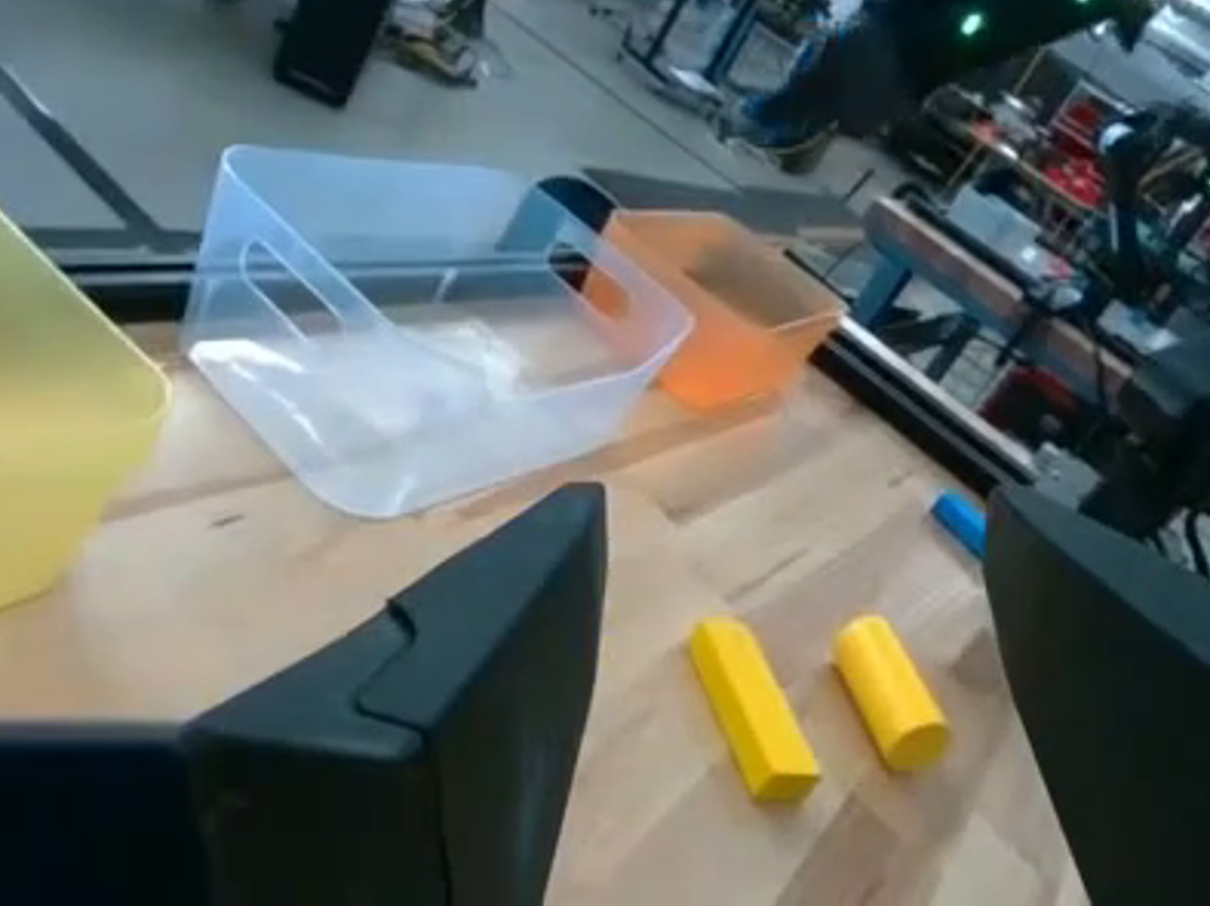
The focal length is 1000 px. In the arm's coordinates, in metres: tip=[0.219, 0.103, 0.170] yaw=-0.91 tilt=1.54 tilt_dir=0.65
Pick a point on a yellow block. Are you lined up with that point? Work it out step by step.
Yellow block: pixel (732, 671)
Where the gripper would land if it went straight down: below the image
Offset right in the image ≈ 0.092 m
Offset up in the image ≈ 0.219 m
Image right, in the arm's axes = (cos(yaw), sin(yaw)) = (cos(-0.91), sin(-0.91)) = (0.614, -0.790)
Image up, in the arm's axes = (-sin(yaw), cos(yaw)) = (0.790, 0.614)
Move = offset right × image right + offset up × image up = 0.092 × (0.614, -0.790) + 0.219 × (0.790, 0.614) = (0.229, 0.062) m
New position = tip + move = (0.219, 0.103) + (0.229, 0.062) = (0.448, 0.165) m
Length of the move = √(0.229² + 0.062²) = 0.237 m
Lined up (within 0.02 m)? 0.237 ≥ 0.02, so no
